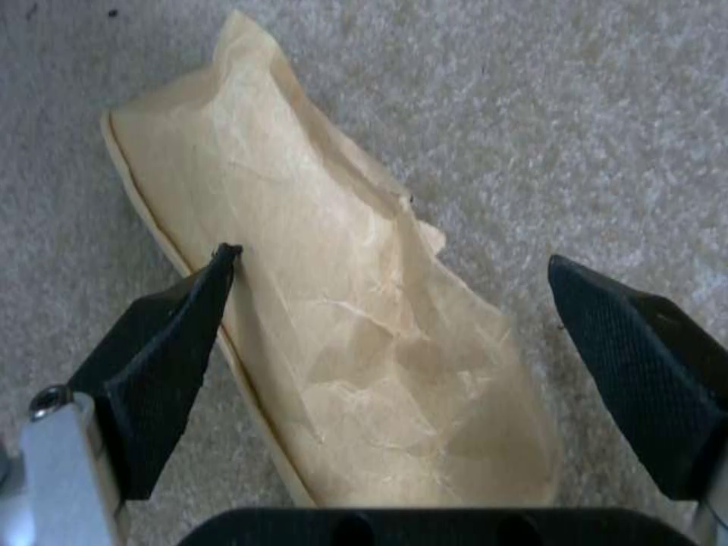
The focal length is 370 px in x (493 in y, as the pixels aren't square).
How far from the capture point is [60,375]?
0.509 feet

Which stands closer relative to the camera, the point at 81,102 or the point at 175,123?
the point at 175,123

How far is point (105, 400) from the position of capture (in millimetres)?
67

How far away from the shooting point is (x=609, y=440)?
139mm

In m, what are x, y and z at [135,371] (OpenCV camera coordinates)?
(-0.045, 0.014, 0.072)

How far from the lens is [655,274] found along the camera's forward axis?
15.6cm

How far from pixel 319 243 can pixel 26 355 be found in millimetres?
144

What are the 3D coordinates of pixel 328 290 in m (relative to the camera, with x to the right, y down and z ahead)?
(-0.011, 0.004, 0.112)

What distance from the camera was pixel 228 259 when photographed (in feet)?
0.366

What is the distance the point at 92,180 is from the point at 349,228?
0.499 feet

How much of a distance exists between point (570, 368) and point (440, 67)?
0.417 feet

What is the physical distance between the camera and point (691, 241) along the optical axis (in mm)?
160

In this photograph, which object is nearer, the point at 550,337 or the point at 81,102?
the point at 550,337

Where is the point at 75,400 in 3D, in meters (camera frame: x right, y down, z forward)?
(-0.053, 0.017, 0.067)

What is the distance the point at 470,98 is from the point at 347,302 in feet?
0.397

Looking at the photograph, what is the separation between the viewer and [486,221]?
167mm

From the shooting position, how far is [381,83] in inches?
7.58

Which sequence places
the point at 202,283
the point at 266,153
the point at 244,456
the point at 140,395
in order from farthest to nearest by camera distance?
1. the point at 244,456
2. the point at 266,153
3. the point at 202,283
4. the point at 140,395

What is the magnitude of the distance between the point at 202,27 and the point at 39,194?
107mm

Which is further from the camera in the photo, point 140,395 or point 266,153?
point 266,153

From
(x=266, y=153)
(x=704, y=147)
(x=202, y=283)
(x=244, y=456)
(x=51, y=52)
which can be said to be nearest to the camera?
(x=202, y=283)

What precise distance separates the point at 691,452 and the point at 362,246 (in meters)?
0.083

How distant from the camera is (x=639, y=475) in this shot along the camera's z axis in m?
0.135
